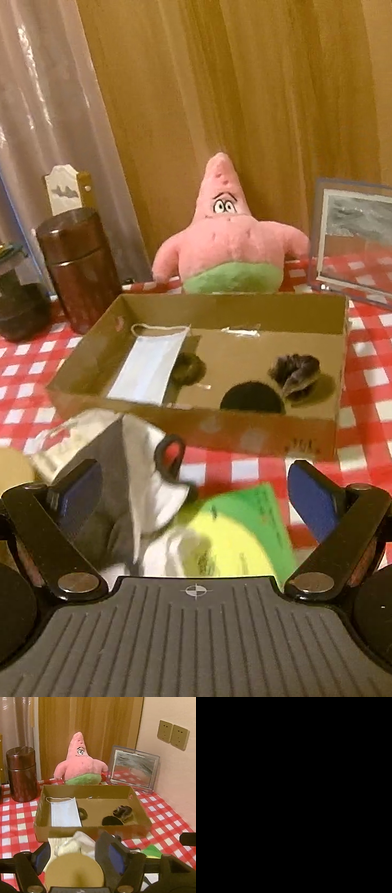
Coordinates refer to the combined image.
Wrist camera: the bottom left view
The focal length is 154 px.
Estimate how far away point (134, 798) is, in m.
0.536
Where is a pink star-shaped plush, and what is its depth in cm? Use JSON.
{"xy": [81, 764], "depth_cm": 56.4}
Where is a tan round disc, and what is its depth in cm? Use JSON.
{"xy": [74, 872], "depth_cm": 22.5}
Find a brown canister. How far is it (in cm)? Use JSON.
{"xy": [22, 773], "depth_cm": 49.8}
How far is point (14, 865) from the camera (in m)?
0.084
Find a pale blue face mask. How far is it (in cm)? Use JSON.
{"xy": [65, 813], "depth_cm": 51.5}
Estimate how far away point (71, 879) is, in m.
0.216
